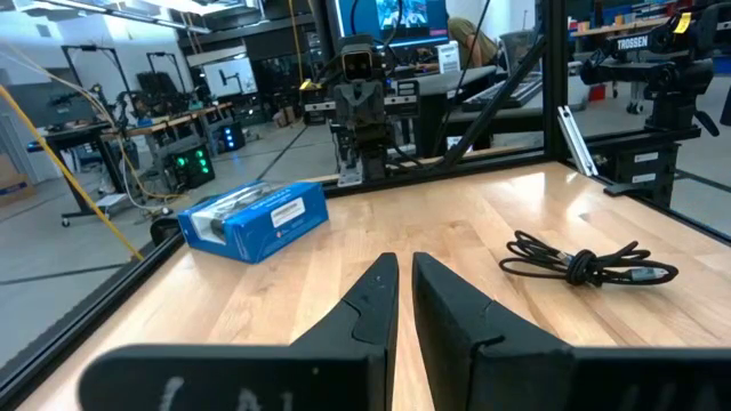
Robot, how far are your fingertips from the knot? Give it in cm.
About 31.5 cm.

